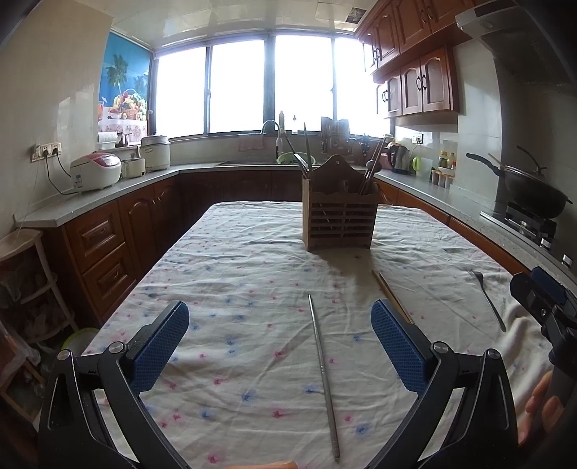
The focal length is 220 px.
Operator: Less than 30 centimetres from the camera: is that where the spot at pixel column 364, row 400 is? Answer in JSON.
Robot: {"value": true}
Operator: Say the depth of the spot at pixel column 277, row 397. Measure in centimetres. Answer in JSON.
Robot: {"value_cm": 16.4}
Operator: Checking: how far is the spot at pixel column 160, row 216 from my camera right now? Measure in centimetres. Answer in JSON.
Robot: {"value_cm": 134.2}
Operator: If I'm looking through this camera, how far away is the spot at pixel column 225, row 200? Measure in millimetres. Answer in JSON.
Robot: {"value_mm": 1611}
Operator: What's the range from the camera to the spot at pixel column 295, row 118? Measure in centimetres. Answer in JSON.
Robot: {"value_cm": 189.8}
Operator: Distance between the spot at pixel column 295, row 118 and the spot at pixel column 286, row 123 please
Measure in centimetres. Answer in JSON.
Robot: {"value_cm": 10.2}
